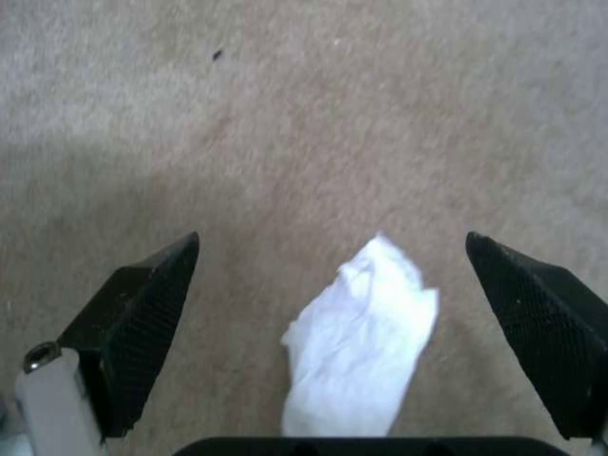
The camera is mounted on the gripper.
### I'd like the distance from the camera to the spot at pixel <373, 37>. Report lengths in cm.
30.4 cm

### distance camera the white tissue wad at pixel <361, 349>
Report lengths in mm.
162 mm

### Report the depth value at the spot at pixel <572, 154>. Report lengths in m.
0.238 m

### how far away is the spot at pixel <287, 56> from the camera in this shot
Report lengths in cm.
29.4 cm

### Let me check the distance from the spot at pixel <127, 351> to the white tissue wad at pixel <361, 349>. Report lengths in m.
0.116 m

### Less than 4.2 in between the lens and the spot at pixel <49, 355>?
Yes

